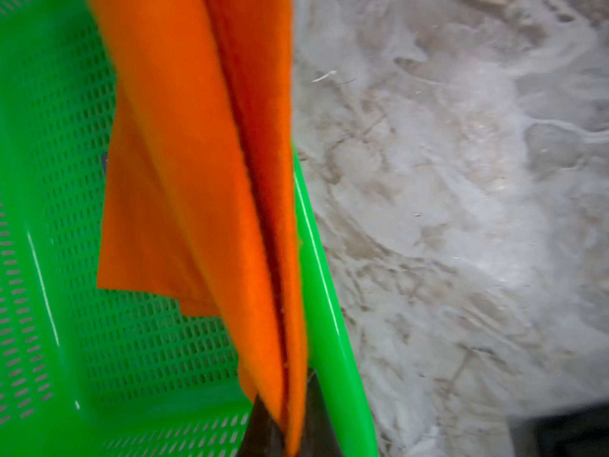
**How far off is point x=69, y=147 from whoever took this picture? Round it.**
20 cm

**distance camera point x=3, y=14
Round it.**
19 cm

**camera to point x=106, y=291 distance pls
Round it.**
20 cm

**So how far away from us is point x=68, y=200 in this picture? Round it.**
20 cm

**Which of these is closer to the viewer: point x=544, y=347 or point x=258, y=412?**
Point x=258, y=412

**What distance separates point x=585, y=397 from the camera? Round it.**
17 cm

